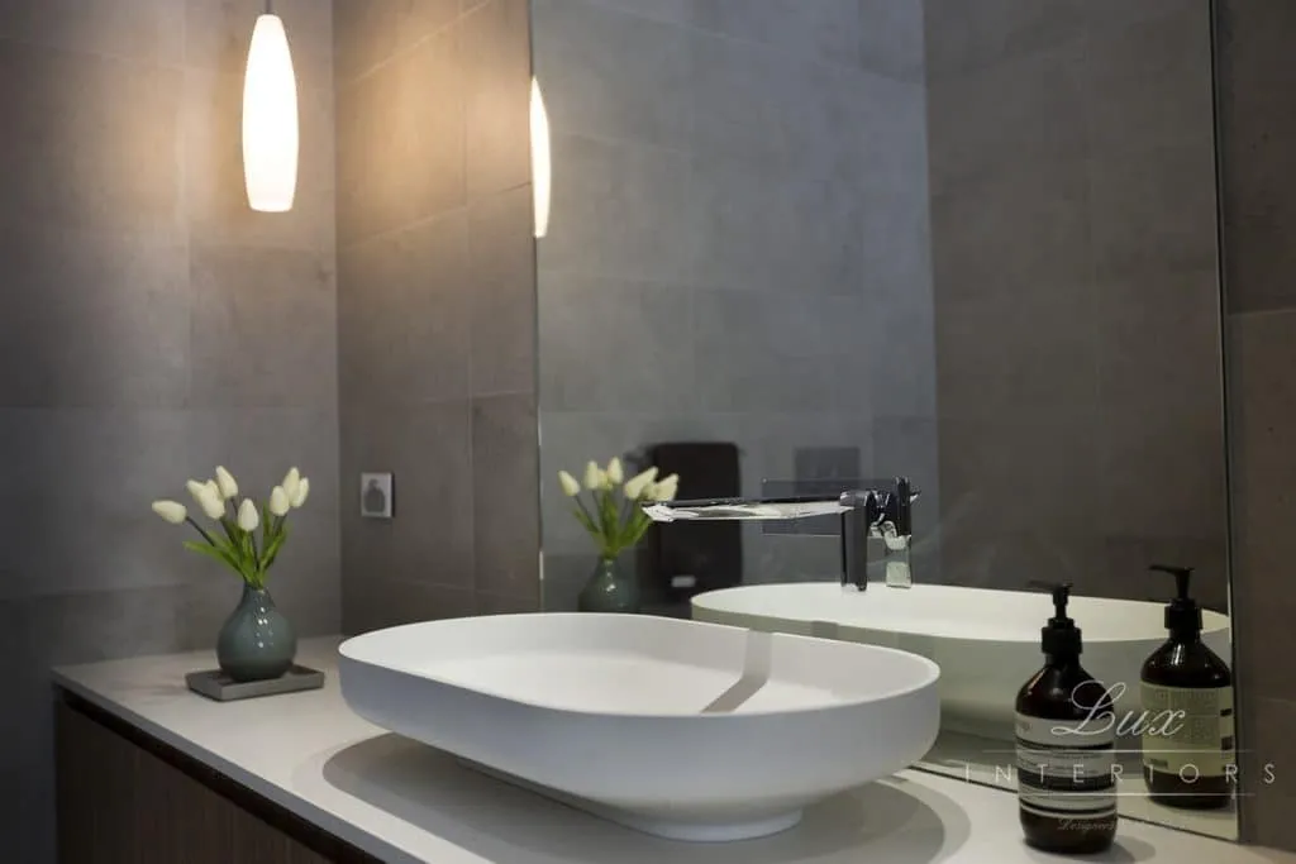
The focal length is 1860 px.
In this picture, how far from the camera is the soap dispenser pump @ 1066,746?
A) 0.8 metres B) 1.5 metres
B
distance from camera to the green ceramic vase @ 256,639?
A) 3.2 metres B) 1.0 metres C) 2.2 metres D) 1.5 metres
C
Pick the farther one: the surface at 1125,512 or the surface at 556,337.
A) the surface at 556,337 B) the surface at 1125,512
A
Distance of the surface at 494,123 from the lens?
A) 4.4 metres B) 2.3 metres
B
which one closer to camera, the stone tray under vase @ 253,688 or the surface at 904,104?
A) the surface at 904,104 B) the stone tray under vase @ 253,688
A
